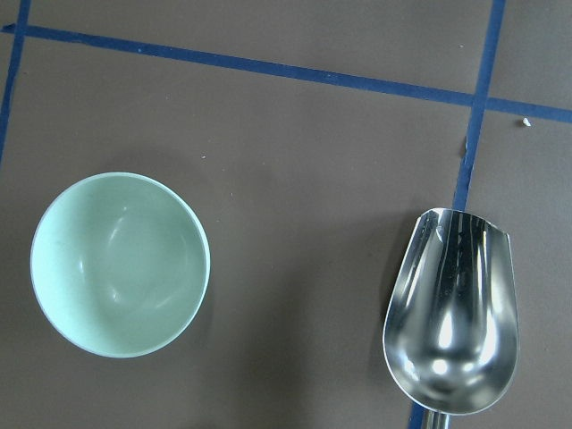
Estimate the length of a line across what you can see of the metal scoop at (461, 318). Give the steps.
Real size ≈ 10.1 cm
Endpoints: (386, 318), (517, 318)
Size in pixels = 517 - 386 = 131 px
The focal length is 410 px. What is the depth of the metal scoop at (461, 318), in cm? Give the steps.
Depth = focal length · real size / size in pixels = 410 · 10.1 / 131 = 31.6 cm
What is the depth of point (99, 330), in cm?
32.3
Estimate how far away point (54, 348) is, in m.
0.36
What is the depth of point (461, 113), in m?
0.33
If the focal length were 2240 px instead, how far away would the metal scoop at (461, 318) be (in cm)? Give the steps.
Depth = focal length · real size / size in pixels = 2240 · 10.1 / 131 = 172.7 cm
